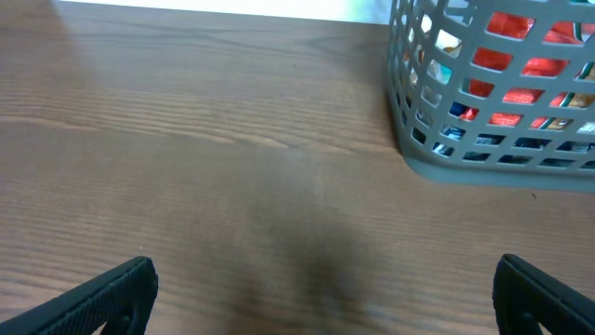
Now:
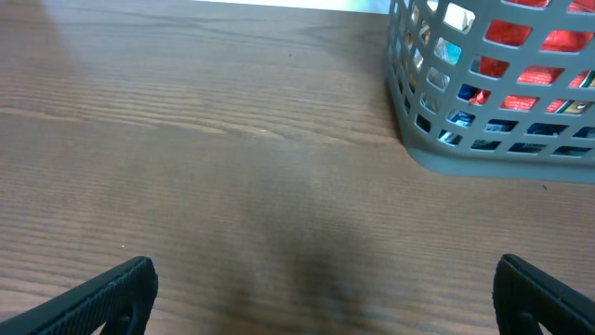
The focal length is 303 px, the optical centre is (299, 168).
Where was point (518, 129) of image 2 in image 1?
[505, 143]
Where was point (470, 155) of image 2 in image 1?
[463, 166]
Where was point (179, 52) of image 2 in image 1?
[189, 63]
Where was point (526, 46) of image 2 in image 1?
[509, 71]
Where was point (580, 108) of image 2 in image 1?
[561, 124]
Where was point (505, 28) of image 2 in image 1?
[489, 54]
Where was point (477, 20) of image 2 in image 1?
[464, 48]
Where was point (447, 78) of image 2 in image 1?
[439, 96]
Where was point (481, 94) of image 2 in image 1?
[470, 111]
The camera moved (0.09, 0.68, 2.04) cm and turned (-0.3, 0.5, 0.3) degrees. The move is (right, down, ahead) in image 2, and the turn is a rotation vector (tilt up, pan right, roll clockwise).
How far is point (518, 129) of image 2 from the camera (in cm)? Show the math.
Same point in image 1: (505, 143)
Lens distortion: small
Without the rotation = (505, 143) rotated by (0.3, -0.5, -0.3) degrees = (501, 140)
Shift in x = 501 - 518 = -17 px
Pixels from centre = 501 - 299 = 202 px
Depth = (focal length * move right - pixels from centre * move ahead) / shift = (303 * 0.09 - 202 * 2.04) / (-17) = (27.27 - 412.08) / (-17) = -384.81 / (-17) = 22.6 cm
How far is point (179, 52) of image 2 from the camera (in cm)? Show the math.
Same point in image 1: (189, 63)
Lens distortion: small
Without the rotation = (189, 63) rotated by (0.3, -0.5, -0.3) degrees = (185, 61)
Shift in y = 61 - 52 = 9 px, too small to triangulate
Depth: about 43.0 cm
